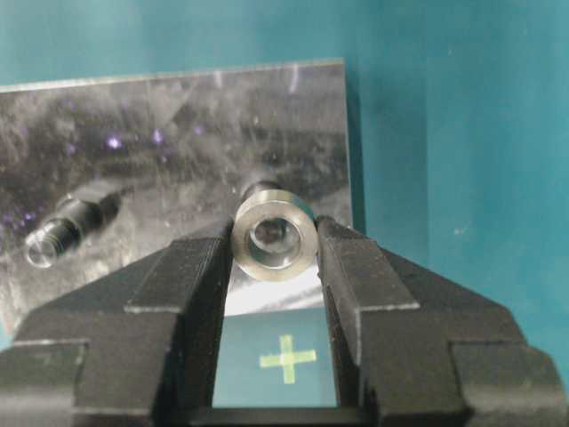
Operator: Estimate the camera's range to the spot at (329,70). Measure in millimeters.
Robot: roughly 218 mm
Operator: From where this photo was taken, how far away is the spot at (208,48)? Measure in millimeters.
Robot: roughly 238 mm
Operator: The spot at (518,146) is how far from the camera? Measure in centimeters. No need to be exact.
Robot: roughly 26 cm
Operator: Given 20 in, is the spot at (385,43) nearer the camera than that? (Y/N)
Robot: Y
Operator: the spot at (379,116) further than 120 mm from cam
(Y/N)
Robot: Y
